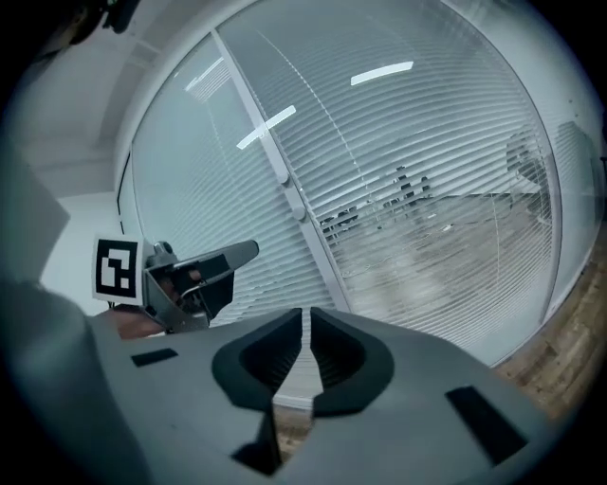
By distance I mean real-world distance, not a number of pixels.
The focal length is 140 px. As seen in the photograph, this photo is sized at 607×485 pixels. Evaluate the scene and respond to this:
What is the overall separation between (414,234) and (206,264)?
0.423 meters

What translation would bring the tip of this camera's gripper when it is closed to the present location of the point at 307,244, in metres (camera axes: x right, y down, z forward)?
(0.017, -0.041, 0.292)

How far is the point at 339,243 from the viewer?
36.6 centimetres

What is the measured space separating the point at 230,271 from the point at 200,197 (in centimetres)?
51.4

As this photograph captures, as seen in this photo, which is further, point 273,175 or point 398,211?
point 273,175

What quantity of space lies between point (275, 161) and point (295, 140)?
83 millimetres

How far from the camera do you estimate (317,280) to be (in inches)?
16.36

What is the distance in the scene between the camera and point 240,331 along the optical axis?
0.064m

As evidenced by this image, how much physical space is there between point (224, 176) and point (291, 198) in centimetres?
28.6

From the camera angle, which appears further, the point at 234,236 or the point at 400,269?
the point at 234,236

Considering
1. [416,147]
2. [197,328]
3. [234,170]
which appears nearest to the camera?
[197,328]

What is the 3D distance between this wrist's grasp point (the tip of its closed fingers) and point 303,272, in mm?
319

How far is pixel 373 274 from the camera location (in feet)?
1.169

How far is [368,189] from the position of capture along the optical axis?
1.054 ft

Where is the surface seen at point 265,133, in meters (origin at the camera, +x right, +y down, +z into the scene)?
(-0.108, -0.297, 0.334)

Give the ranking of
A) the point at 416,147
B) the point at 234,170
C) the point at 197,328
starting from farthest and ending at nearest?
the point at 234,170 → the point at 416,147 → the point at 197,328

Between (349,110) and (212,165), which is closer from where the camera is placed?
(349,110)

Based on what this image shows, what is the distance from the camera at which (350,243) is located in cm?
35.9

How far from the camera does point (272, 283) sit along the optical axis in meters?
0.467

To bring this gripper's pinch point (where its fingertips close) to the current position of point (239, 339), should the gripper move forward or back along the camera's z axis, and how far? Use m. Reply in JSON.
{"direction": "back", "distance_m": 0.050}

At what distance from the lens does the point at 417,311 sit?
13.25 inches

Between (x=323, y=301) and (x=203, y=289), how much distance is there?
14.09 inches

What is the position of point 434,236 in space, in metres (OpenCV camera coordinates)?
(0.334, -0.010, 0.292)

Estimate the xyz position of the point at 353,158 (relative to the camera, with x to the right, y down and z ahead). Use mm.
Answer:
(121, -202, 316)

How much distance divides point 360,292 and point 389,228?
189mm

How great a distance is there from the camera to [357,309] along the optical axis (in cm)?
38.8

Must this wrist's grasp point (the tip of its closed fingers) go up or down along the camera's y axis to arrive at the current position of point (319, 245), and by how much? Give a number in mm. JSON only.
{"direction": "up", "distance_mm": 39}
